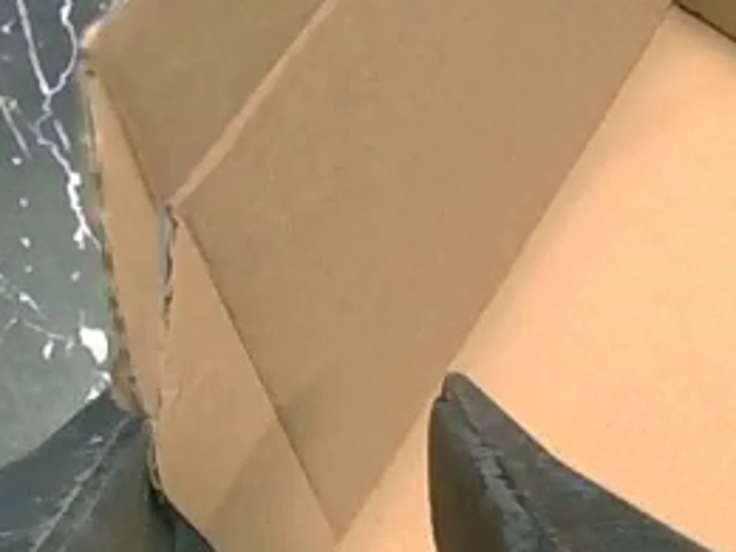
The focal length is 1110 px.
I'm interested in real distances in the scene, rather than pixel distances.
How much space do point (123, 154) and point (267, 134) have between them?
27mm

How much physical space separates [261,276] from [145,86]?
1.70 inches

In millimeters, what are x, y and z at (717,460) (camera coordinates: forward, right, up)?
(287, 89, -47)

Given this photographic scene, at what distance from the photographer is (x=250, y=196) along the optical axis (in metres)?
0.139

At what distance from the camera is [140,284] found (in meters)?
0.122

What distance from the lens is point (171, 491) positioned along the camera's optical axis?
0.139 m

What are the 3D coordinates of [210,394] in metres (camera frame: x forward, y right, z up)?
(0.147, -0.021, -0.016)

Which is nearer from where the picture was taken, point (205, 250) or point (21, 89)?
point (205, 250)

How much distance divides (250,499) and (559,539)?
8.9 cm

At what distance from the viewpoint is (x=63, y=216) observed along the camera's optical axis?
27.2 cm

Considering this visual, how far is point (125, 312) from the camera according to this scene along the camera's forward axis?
121mm

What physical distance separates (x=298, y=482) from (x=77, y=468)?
0.304ft

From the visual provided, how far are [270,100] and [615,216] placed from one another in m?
0.187

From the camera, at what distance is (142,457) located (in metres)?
0.118

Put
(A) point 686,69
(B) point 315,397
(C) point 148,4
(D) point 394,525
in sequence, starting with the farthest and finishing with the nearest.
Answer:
(A) point 686,69, (D) point 394,525, (B) point 315,397, (C) point 148,4

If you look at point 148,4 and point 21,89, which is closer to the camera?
point 148,4

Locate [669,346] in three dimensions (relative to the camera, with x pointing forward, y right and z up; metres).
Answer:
(0.295, 0.079, -0.018)

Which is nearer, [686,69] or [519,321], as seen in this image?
[519,321]

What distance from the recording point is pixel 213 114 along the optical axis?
124 mm

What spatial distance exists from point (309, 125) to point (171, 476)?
48mm

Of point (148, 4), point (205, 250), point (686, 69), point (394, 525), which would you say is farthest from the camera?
point (686, 69)

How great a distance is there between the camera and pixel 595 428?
0.283m

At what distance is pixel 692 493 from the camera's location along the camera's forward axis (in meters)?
0.283
